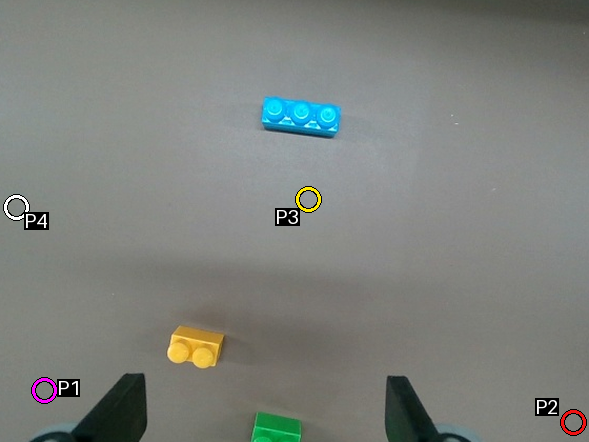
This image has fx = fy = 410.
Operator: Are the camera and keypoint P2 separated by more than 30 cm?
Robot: Yes
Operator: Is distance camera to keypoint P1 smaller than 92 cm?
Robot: Yes
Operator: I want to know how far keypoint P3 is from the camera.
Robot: 54.8 cm
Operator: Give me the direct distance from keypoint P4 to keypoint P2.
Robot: 83.3 cm
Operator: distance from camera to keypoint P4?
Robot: 54.0 cm
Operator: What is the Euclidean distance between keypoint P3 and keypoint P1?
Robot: 45.3 cm
